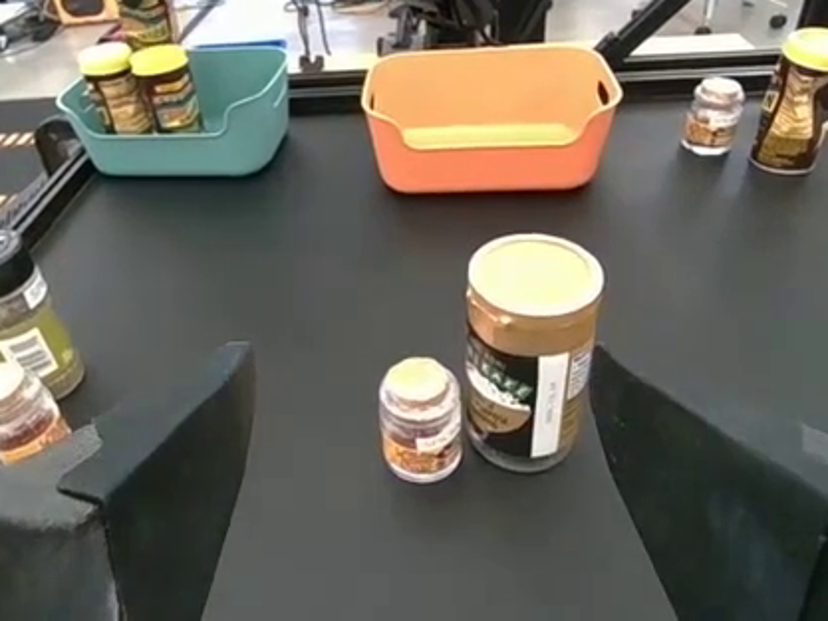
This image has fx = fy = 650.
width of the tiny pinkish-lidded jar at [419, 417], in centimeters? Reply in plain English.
The width of the tiny pinkish-lidded jar at [419, 417] is 4.0 centimeters.
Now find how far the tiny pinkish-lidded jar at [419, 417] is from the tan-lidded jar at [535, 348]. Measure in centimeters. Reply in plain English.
The actual distance between the tan-lidded jar at [535, 348] and the tiny pinkish-lidded jar at [419, 417] is close to 6.7 centimeters.
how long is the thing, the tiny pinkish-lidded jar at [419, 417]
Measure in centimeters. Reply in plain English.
The span of the tiny pinkish-lidded jar at [419, 417] along its longest direction is 6.6 centimeters.
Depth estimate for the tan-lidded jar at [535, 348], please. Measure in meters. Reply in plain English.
The tan-lidded jar at [535, 348] sits 0.279 meters from the camera.
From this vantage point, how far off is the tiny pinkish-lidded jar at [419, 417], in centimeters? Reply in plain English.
Relative to the camera, the tiny pinkish-lidded jar at [419, 417] sits at a depth of 30.8 centimeters.
